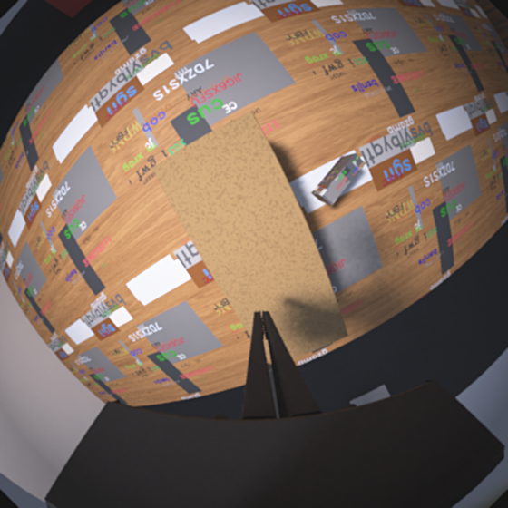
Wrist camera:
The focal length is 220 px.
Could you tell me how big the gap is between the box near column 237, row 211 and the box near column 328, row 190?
36 mm.
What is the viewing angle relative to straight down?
19°.
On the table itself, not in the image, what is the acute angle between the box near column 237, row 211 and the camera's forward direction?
28°.
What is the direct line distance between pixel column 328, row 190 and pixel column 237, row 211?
117 mm.
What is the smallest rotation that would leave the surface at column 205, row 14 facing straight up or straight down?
0°.
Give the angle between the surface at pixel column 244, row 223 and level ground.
0°.
